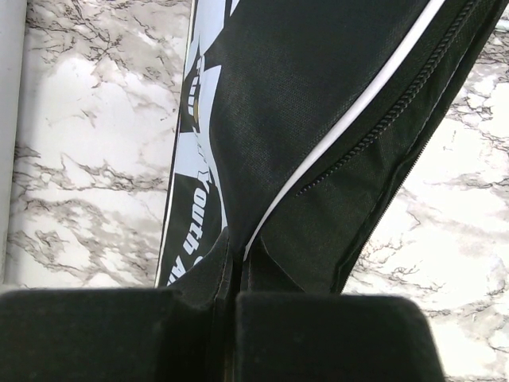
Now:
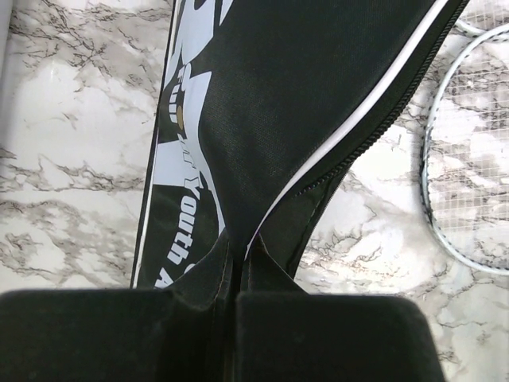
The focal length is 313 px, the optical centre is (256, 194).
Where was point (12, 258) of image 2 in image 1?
[42, 254]
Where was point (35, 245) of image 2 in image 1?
[62, 242]
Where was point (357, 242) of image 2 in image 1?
[396, 252]
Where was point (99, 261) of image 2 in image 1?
[122, 261]
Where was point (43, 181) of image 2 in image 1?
[66, 179]
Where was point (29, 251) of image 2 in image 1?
[57, 248]
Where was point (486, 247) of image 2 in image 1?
out of view
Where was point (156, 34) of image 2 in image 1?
[173, 21]
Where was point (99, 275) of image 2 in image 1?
[122, 275]
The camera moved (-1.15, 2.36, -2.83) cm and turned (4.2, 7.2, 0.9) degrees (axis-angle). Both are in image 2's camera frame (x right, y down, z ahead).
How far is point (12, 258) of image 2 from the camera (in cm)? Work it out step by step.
In image 1: (42, 254)
Lens distortion: small
Corrected for the turn = (42, 254) rotated by (-4.2, -7.2, -0.9) degrees = (-25, 290)
Disparity in x = -25 - 12 = -37 px
Pixels from centre = -25 - 256 = -281 px
Depth = (focal length · move right - pixels from centre · move ahead) / disparity = (313 · (-1.15) - (-281) · (-2.83)) / (-37) = (-359.95 - 795.23) / (-37) = -1155.18 / (-37) = 31.2 cm
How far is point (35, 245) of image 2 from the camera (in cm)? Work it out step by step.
In image 1: (62, 242)
Lens distortion: small
Corrected for the turn = (62, 242) rotated by (-4.2, -7.2, -0.9) degrees = (0, 275)
Disparity in x = 0 - 35 = -35 px
Pixels from centre = 0 - 256 = -256 px
Depth = (focal length · move right - pixels from centre · move ahead) / disparity = (313 · (-1.15) - (-256) · (-2.83)) / (-35) = (-359.95 - 724.48) / (-35) = -1084.43 / (-35) = 31.0 cm
